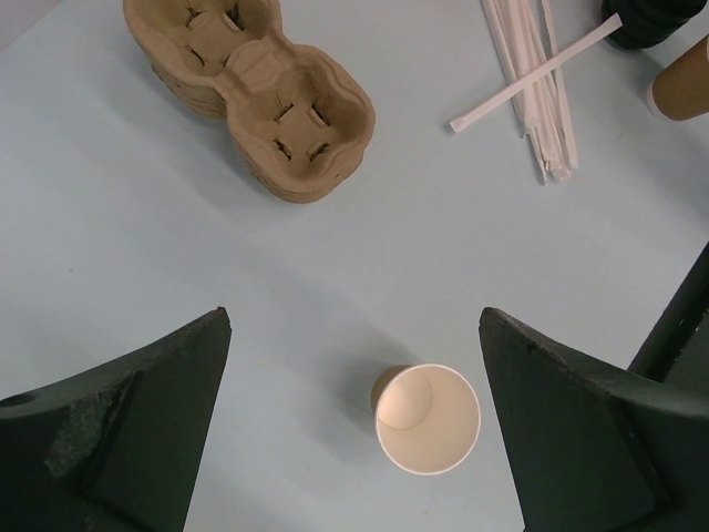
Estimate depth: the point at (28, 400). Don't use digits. Eight centimetres.
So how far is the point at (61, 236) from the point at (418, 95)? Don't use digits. Thirty-eight centimetres.
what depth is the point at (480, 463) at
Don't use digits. Forty-four centimetres.
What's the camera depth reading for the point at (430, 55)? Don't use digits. Forty-eight centimetres.
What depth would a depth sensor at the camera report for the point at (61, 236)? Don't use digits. Forty centimetres.
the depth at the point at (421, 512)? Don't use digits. Forty-three centimetres.
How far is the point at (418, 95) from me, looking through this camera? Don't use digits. Forty-seven centimetres.
